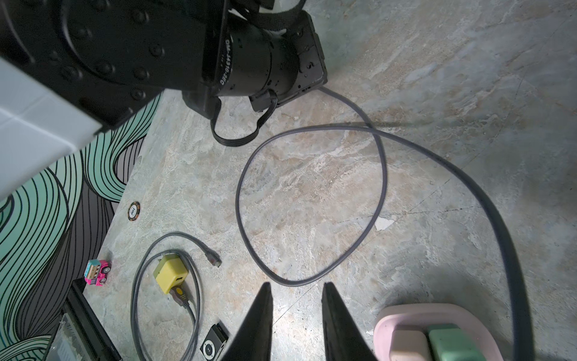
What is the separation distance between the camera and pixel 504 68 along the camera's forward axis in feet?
0.733

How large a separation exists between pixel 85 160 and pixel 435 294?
674mm

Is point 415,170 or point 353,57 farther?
point 353,57

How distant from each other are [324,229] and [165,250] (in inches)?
12.31

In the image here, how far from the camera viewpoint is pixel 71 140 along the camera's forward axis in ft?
0.338

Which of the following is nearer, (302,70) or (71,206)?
(302,70)

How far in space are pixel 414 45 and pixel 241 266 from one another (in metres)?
0.379

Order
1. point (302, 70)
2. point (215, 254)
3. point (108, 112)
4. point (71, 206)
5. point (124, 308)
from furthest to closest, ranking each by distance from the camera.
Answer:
1. point (71, 206)
2. point (124, 308)
3. point (215, 254)
4. point (302, 70)
5. point (108, 112)

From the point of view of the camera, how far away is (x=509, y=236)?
0.635ft

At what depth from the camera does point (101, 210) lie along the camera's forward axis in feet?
1.644

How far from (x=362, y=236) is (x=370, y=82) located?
0.646ft

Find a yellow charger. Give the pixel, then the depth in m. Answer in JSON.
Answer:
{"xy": [170, 274], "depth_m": 0.332}

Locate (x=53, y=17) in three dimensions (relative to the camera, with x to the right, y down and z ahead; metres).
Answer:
(-0.097, -0.060, 0.082)

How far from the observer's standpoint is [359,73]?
0.968ft

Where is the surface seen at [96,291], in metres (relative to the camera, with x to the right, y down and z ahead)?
(-0.438, 0.234, 0.449)

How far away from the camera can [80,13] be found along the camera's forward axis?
0.084 m

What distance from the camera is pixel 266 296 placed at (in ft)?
0.277

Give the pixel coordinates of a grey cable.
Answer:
(517, 281)

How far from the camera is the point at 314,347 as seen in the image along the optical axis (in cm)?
24.2
